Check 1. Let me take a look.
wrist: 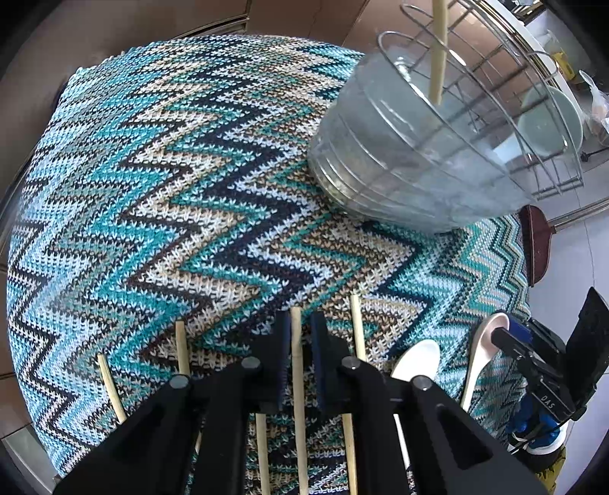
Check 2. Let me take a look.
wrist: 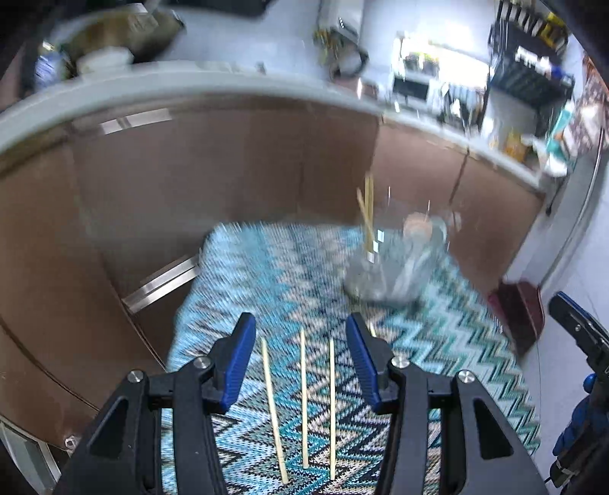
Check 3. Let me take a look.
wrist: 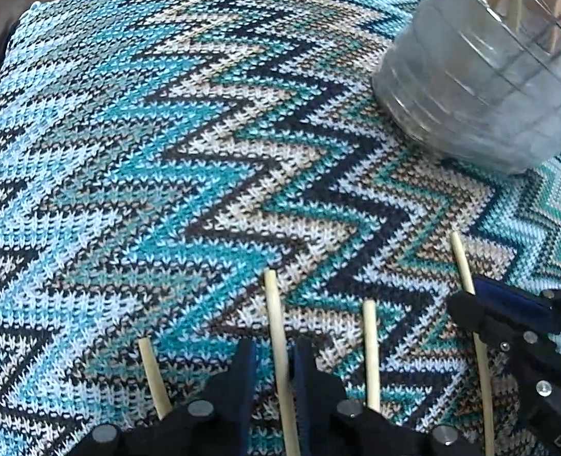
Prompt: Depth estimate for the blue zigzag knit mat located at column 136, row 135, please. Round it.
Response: approximately 5 inches

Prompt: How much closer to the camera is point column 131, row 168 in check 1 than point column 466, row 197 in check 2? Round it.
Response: 30 inches

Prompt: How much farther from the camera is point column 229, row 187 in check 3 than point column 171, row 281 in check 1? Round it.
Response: 1 inch

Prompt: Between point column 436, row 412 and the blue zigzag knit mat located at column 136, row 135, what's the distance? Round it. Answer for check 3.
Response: approximately 8 inches

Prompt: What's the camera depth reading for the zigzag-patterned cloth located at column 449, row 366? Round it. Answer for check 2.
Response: approximately 11 inches

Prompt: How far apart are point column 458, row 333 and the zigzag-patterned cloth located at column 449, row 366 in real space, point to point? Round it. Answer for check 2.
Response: approximately 3 inches

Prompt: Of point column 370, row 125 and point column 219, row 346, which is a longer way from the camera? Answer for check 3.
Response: point column 370, row 125

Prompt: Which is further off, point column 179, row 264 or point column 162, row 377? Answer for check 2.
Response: point column 179, row 264

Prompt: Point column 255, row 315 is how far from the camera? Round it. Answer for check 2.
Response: approximately 13 inches

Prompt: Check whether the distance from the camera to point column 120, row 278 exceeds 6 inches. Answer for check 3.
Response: no

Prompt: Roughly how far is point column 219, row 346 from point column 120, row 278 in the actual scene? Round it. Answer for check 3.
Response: approximately 2 inches

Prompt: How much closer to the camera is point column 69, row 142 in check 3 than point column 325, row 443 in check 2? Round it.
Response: 3 inches

